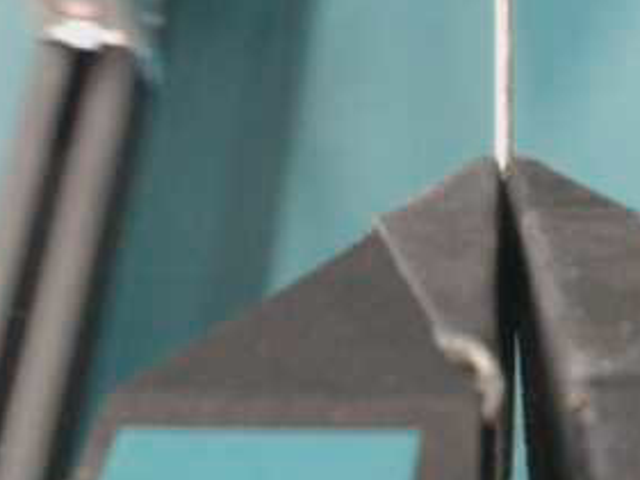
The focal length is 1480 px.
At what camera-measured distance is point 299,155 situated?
32.4cm

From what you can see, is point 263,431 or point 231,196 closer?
point 263,431

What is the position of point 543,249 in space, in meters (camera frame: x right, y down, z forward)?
(0.019, 0.001, 0.126)

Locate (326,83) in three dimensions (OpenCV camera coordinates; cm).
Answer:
(0.1, -3.5, 33.2)

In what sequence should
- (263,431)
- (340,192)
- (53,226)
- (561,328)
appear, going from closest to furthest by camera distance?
(263,431)
(561,328)
(53,226)
(340,192)

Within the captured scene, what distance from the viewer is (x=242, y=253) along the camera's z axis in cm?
31.5

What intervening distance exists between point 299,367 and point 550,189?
51 millimetres

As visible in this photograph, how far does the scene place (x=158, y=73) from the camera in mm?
305

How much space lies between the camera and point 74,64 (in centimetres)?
28.9

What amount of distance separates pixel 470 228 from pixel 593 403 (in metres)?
0.034

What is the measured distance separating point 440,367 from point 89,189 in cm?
19.2

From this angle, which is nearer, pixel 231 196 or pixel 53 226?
pixel 53 226

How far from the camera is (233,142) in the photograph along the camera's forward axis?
1.073 ft

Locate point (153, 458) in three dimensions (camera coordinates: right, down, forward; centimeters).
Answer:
(-0.9, 1.2, 8.4)

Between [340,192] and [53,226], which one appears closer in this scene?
[53,226]

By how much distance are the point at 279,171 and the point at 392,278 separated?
21.0 centimetres

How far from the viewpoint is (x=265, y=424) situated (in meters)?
0.088

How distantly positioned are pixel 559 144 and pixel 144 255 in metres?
0.092

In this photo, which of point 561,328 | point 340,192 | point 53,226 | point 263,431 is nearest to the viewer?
point 263,431

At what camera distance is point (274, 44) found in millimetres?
337

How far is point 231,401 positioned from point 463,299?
2.4 cm

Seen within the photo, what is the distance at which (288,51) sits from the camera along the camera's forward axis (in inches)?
13.23

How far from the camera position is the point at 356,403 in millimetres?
91
